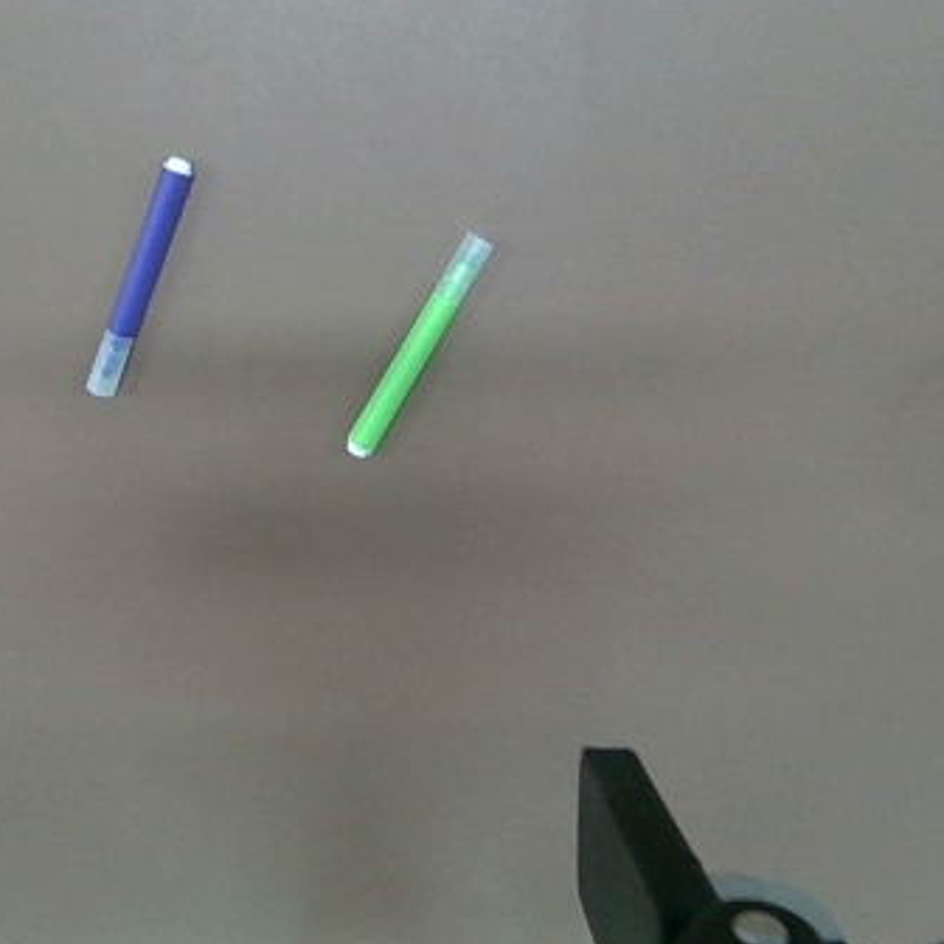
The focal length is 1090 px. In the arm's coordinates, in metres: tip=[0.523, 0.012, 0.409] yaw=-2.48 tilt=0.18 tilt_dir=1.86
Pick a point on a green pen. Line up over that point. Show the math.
Green pen: at (436, 316)
Going straight down, the gripper lands at: (361, 278)
Offset right in the image: about 0.038 m
Offset up in the image: about -0.017 m
Image right, in the arm's axes = (cos(yaw), sin(yaw)) = (cos(-2.48), sin(-2.48)) = (-0.789, -0.614)
Image up, in the arm's axes = (-sin(yaw), cos(yaw)) = (0.614, -0.789)
Move = offset right * image right + offset up * image up = 0.038 * (-0.789, -0.614) + (-0.017) * (0.614, -0.789) = (-0.040, -0.010) m
New position = tip + move = (0.523, 0.012) + (-0.040, -0.010) = (0.483, 0.002) m
Length of the move = sqrt((-0.040)^2 + (-0.010)^2) = 0.041 m
Lined up before moving (within 0.02 m)? 0.041 >= 0.02, so no
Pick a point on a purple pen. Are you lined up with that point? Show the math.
Purple pen: at (181, 175)
Going straight down, the gripper lands at: (361, 278)
Offset right in the image: about -0.089 m
Offset up in the image: about 0.055 m
Image right, in the arm's axes = (cos(yaw), sin(yaw)) = (cos(-2.48), sin(-2.48)) = (-0.789, -0.614)
Image up, in the arm's axes = (-sin(yaw), cos(yaw)) = (0.614, -0.789)
Move = offset right * image right + offset up * image up = -0.089 * (-0.789, -0.614) + 0.055 * (0.614, -0.789) = (0.104, 0.011) m
New position = tip + move = (0.523, 0.012) + (0.104, 0.011) = (0.627, 0.023) m
Length of the move = sqrt(0.104^2 + 0.011^2) = 0.105 m
Lined up (within 0.02 m)? 0.105 >= 0.02, so no
